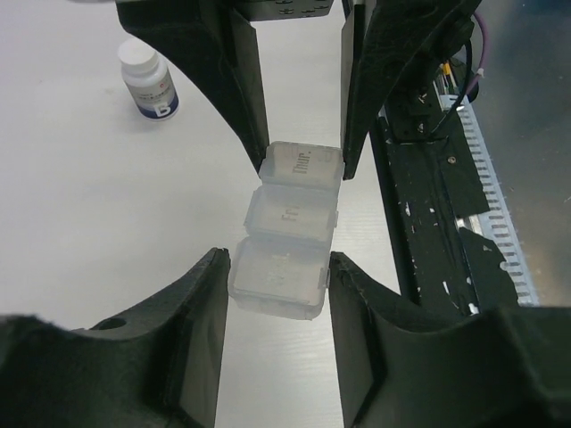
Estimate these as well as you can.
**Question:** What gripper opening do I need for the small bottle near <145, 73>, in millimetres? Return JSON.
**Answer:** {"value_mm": 48}

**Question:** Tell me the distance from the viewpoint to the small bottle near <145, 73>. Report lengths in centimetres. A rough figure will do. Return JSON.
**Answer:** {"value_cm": 37}

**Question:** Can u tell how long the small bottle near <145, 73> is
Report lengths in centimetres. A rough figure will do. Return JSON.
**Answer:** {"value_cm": 9}

